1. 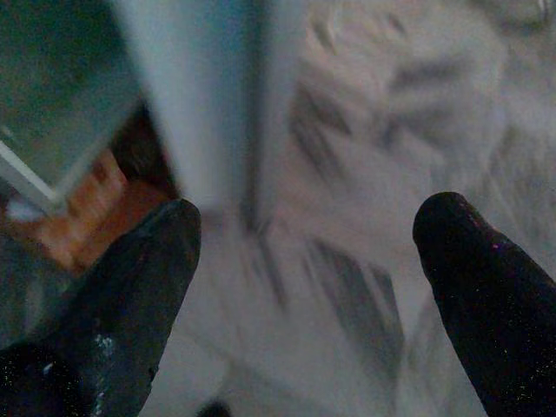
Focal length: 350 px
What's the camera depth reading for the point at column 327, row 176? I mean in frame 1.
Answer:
90.4 centimeters
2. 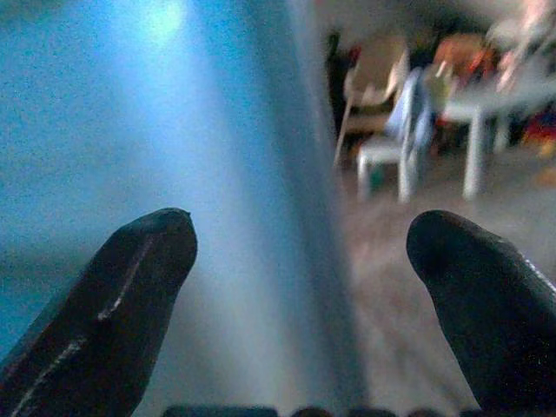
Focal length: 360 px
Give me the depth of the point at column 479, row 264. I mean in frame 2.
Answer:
7.6 centimeters
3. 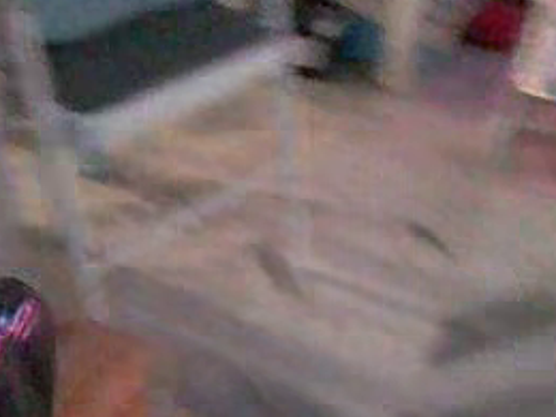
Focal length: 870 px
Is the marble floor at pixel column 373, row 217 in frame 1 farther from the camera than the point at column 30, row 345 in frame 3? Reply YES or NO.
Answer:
YES
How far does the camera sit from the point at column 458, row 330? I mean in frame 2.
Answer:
8.1 centimeters
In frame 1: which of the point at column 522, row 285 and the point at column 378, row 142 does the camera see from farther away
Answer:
the point at column 378, row 142
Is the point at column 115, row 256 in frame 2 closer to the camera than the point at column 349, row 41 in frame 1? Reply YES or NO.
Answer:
YES
